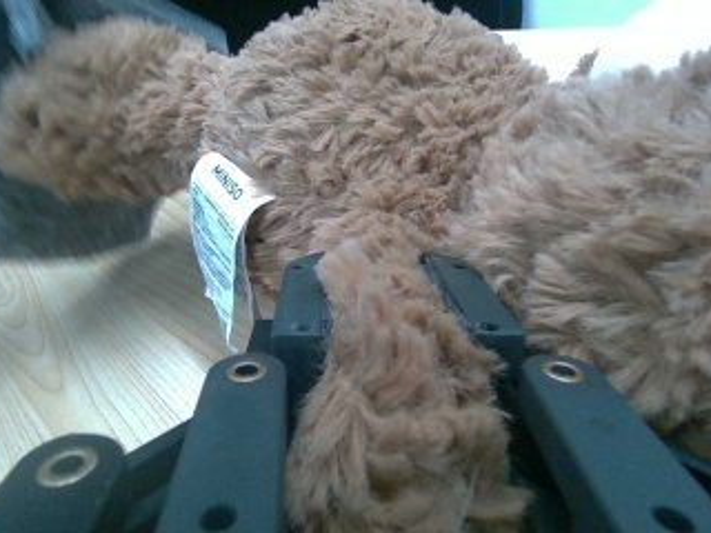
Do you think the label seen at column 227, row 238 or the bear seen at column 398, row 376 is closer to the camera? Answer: bear
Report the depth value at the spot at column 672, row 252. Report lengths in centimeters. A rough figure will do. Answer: 7
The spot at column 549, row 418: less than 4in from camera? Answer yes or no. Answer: yes
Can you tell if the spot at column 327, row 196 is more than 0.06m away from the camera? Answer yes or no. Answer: yes
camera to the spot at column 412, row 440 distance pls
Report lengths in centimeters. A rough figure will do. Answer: 6
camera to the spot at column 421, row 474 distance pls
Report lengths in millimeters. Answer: 65
